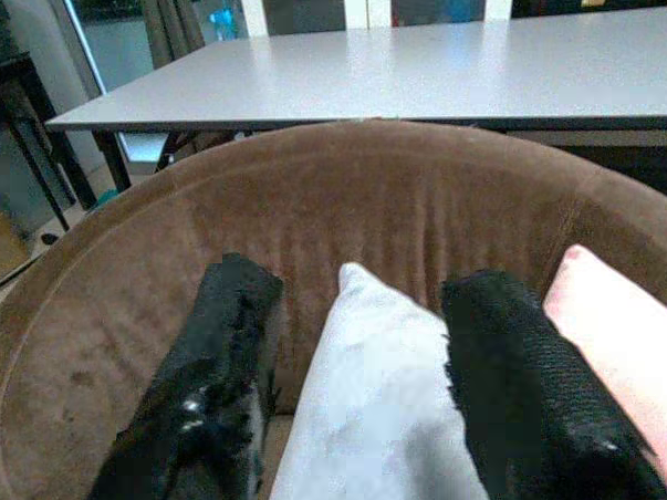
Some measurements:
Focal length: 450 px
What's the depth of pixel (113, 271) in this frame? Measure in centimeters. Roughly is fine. Approx. 55 cm.
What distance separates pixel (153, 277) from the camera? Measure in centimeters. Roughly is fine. Approx. 57 cm.
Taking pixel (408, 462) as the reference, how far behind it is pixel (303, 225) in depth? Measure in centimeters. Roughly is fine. Approx. 39 cm.
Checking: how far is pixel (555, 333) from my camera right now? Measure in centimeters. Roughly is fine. Approx. 7 cm.
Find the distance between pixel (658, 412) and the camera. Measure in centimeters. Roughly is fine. Approx. 30 cm.
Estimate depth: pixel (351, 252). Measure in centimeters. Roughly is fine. Approx. 56 cm.
